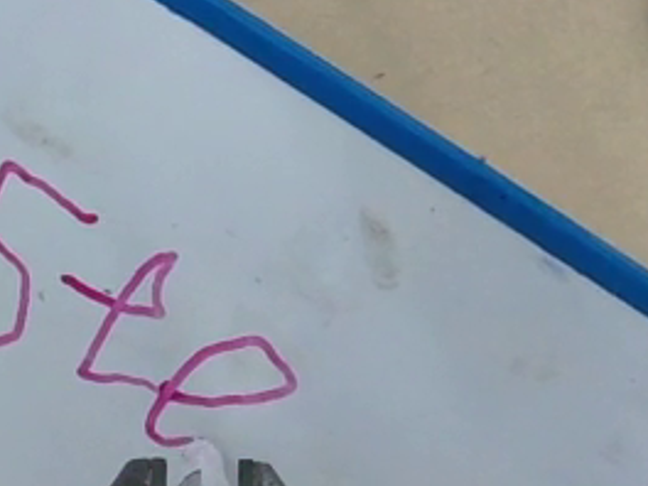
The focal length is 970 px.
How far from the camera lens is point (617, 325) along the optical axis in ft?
0.566

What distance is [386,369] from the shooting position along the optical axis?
184 mm

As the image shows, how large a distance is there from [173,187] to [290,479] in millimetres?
65

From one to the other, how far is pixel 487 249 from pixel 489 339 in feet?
0.057

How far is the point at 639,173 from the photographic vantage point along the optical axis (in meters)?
0.324

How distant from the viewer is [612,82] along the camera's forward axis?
1.084ft

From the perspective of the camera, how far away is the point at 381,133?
0.168 m

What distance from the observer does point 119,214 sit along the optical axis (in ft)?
0.600

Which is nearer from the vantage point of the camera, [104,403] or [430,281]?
[430,281]

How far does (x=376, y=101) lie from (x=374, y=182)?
0.54 inches

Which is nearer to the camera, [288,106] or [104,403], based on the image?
[288,106]

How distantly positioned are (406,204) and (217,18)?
0.045m

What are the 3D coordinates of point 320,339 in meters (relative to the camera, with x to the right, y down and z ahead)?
(-0.001, 0.019, 0.184)

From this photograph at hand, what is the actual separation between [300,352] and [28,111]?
68mm

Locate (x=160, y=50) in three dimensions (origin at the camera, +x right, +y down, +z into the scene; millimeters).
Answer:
(-29, -33, 170)

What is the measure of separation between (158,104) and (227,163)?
16mm

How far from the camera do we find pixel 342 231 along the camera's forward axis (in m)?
0.175

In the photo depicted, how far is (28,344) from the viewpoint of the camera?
0.646ft

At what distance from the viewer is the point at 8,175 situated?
18.4 centimetres

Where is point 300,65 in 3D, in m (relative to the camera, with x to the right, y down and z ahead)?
(-0.004, -0.029, 0.166)
